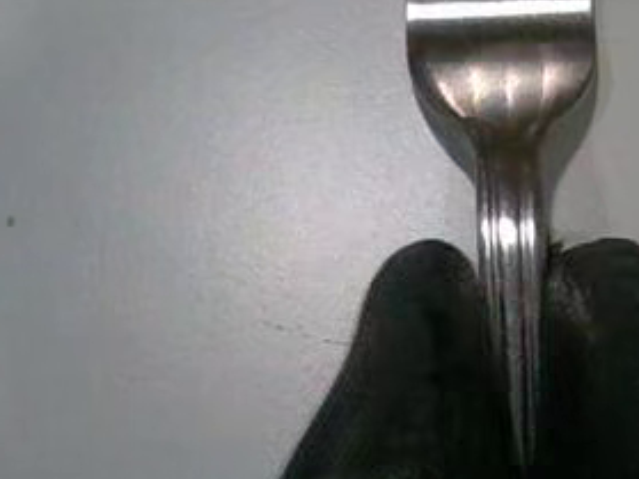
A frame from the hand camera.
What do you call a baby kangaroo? A joey
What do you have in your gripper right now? You are holding the handle of a shiny metal utensil that looks like a fork.
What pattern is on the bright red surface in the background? The surface is plain light grey, not red.
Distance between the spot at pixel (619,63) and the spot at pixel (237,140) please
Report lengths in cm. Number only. 5.0
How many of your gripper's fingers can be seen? Two
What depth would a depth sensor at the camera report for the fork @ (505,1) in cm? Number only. 10.4
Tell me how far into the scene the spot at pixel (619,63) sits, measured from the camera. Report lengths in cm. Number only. 11.2
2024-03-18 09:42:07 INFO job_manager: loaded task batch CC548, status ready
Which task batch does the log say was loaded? CC548
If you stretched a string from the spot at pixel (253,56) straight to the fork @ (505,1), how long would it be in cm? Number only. 3.6
